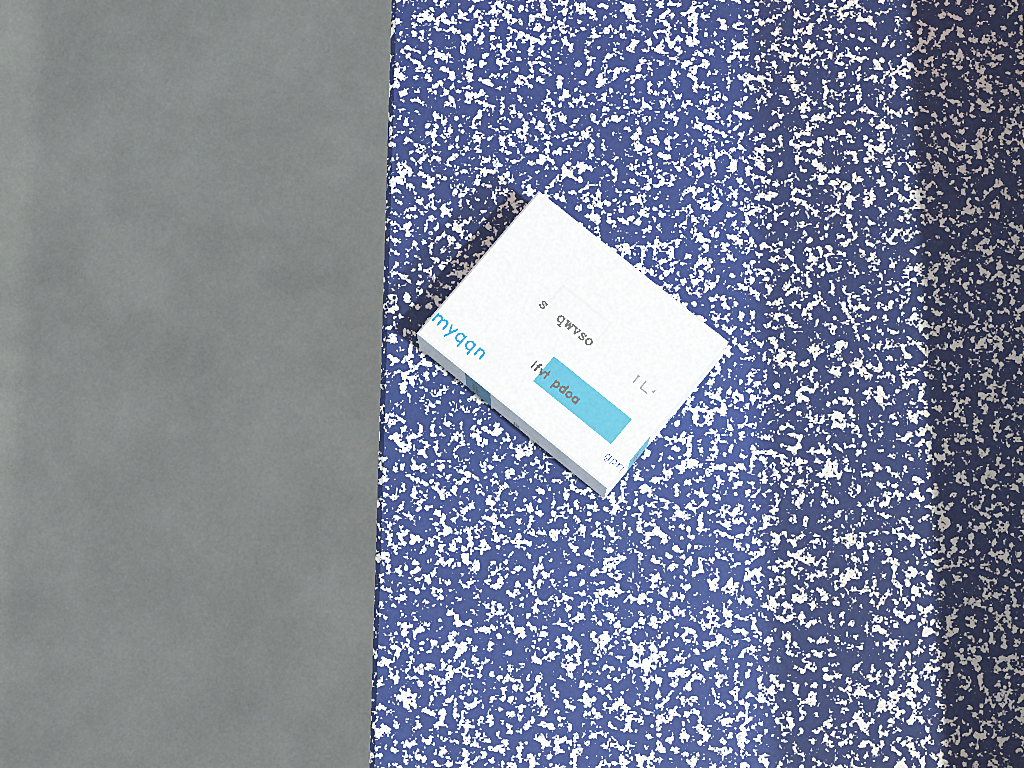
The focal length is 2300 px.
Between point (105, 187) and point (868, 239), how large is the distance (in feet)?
2.70

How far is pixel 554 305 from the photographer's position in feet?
2.72

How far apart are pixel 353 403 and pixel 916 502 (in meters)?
0.74

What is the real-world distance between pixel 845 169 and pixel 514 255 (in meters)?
0.13

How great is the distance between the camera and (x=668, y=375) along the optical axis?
822 mm

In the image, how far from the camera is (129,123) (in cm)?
157.7

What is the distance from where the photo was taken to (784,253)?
2.816 feet

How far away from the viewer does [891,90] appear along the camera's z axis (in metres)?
0.87

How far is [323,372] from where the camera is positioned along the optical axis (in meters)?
1.54

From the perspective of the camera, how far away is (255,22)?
1.59m

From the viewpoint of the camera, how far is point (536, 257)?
32.73 inches

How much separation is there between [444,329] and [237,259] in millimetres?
752

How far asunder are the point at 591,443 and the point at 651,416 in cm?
2.4

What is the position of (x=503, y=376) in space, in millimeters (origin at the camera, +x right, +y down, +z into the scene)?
(-3, -3, 823)

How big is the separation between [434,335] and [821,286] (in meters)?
0.15

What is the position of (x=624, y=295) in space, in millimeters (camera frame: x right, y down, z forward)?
(40, -32, 828)

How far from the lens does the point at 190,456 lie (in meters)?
1.53

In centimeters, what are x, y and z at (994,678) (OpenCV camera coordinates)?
(17.3, 10.6, 82.7)
